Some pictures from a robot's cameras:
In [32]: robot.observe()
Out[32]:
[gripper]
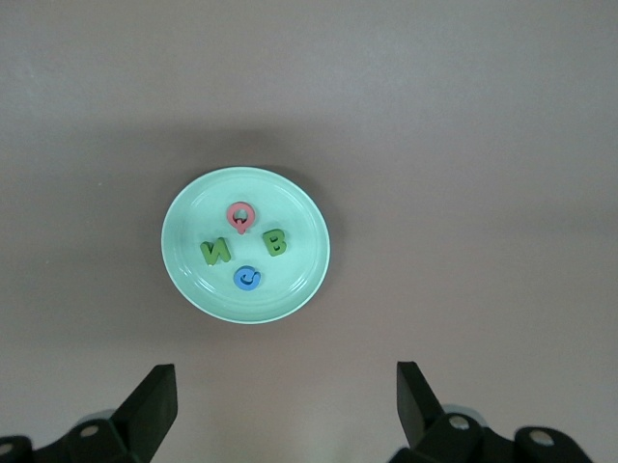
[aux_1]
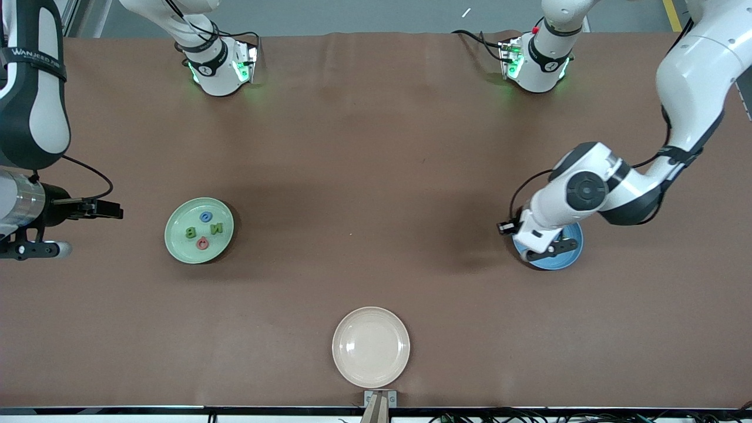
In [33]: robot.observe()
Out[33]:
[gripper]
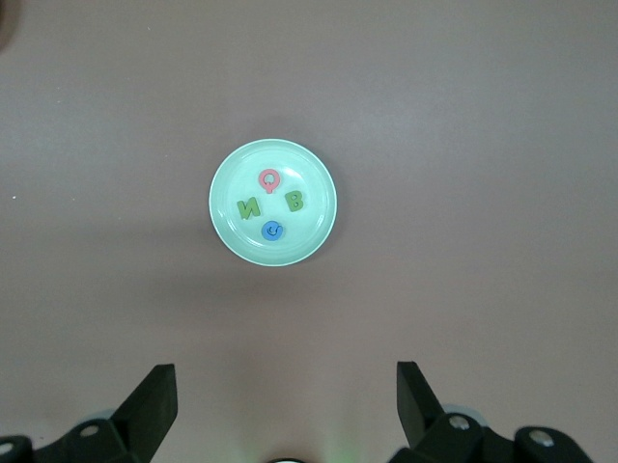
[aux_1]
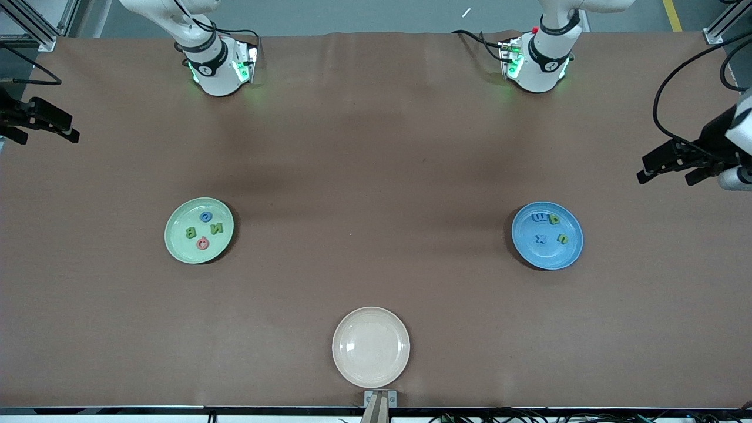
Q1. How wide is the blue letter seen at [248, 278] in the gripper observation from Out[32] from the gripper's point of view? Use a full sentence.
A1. The physical width of the blue letter seen at [248, 278] in the gripper observation from Out[32] comes out to 0.032m.

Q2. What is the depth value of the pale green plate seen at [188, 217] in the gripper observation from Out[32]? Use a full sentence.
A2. The pale green plate seen at [188, 217] in the gripper observation from Out[32] sits 0.445m from the camera.

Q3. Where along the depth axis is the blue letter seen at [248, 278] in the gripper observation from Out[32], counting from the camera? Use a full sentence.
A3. The camera depth at the blue letter seen at [248, 278] in the gripper observation from Out[32] is 0.472m.

